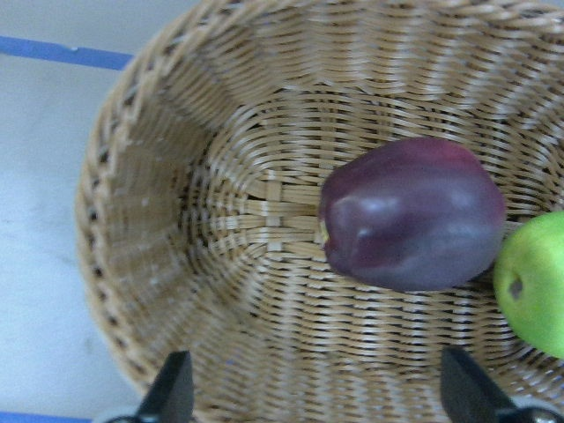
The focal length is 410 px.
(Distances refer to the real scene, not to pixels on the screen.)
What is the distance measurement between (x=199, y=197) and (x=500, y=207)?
0.162 m

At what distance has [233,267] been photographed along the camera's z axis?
9.95 inches

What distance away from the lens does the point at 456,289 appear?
264 millimetres

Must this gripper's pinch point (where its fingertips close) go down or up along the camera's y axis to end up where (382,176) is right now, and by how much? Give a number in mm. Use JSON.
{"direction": "up", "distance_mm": 74}

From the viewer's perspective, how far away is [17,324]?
0.256 meters

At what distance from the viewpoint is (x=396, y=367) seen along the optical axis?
27.1 centimetres

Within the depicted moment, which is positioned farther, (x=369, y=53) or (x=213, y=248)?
(x=213, y=248)

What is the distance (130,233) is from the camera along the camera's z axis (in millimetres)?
204

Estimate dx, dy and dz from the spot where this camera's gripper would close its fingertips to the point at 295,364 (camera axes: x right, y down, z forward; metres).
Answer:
(-0.004, 0.038, 0.096)

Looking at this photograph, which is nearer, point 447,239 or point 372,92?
point 447,239

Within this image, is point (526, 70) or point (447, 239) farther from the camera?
point (526, 70)

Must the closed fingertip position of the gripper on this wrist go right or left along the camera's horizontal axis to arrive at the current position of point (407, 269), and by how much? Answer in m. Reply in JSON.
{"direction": "right", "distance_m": 0.047}

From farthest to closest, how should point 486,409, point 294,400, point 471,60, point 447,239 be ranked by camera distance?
point 294,400, point 471,60, point 447,239, point 486,409

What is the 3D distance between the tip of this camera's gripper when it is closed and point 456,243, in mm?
86

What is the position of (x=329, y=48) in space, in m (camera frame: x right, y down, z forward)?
(0.024, -0.085, 0.213)

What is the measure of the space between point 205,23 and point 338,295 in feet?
0.567

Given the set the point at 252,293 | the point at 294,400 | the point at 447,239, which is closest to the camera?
the point at 447,239

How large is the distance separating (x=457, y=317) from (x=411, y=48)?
0.170 metres

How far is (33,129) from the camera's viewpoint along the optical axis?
0.239 m

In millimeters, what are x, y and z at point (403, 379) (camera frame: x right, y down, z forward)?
(77, 108, 265)

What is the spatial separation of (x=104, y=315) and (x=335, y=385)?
0.142 meters

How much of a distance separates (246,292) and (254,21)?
0.508 ft

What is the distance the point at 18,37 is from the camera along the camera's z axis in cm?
23.1

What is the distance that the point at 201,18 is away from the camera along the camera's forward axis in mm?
177

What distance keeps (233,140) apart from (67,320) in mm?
155

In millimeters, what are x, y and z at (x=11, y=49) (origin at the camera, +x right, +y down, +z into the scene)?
(-155, -92, 232)

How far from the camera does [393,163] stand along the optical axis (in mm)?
194
